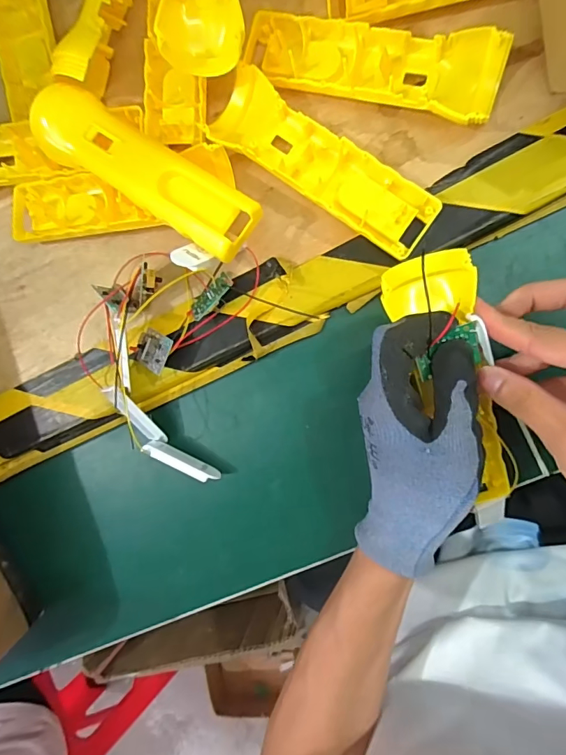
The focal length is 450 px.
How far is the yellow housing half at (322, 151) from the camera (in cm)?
29.5
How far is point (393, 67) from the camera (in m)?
0.271
